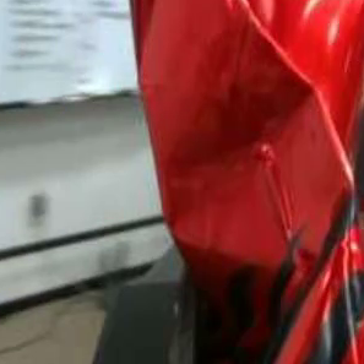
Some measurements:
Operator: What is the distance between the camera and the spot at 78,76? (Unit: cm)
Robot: 259.8 cm
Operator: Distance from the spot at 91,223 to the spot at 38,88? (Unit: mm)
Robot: 679 mm
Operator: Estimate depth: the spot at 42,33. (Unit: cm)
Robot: 247.4 cm
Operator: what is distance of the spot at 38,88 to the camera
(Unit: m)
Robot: 2.505 m
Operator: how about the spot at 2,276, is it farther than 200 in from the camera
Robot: no
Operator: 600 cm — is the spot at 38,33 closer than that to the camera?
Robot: yes
